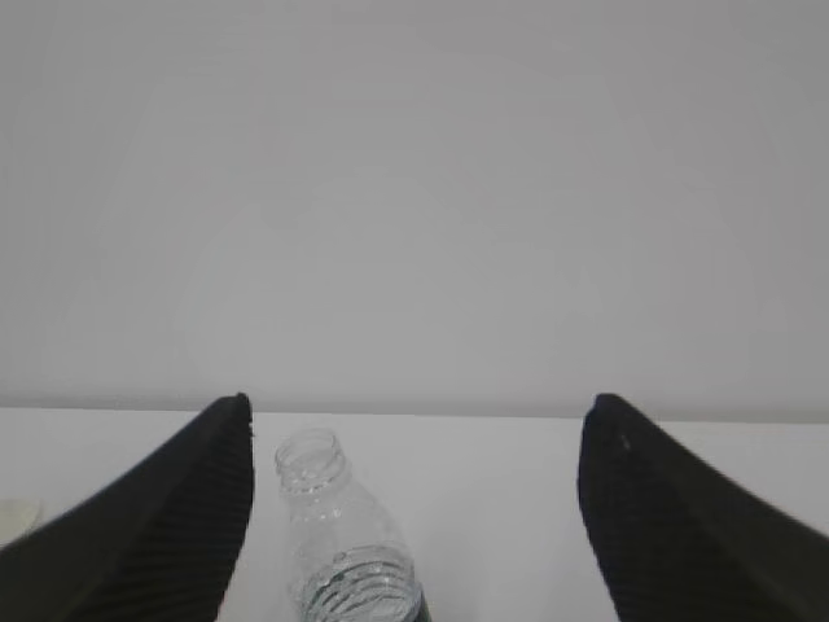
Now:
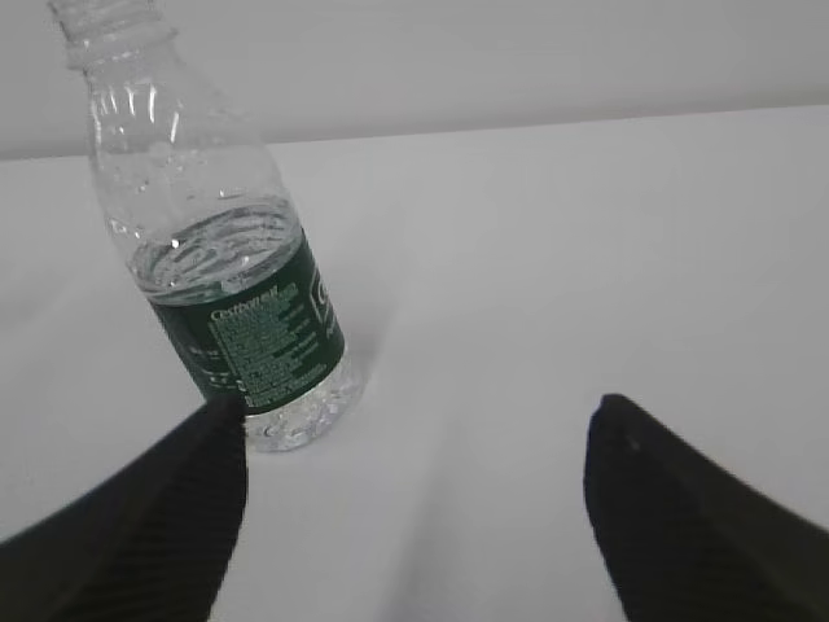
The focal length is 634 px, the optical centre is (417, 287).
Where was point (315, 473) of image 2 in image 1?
out of view
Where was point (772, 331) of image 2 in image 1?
out of view
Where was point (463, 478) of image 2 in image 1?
out of view
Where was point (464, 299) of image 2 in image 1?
[531, 591]
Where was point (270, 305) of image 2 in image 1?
out of view
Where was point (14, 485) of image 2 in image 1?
out of view
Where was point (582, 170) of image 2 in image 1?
hidden
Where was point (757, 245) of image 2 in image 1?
hidden
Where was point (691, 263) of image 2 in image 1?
hidden
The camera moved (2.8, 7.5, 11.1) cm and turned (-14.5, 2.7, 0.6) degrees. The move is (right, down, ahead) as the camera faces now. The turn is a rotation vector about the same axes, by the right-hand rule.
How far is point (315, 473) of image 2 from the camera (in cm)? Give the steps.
Match in image 1: out of view, so can't triangulate
Depth by eye ~ 25.4 cm
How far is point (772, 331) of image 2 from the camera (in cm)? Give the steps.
Match in image 1: out of view, so can't triangulate
Depth by eye ~ 26.4 cm
